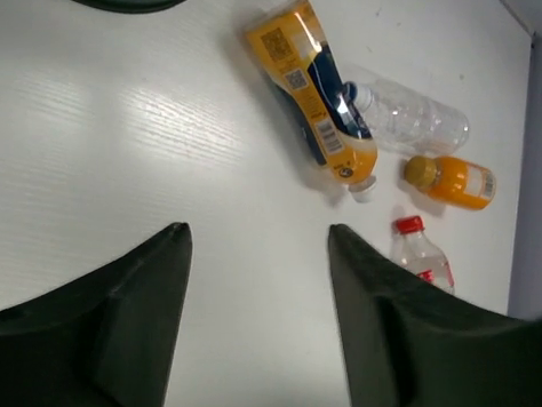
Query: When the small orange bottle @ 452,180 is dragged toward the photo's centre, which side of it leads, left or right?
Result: left
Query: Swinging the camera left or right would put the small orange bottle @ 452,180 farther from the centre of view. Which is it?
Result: left
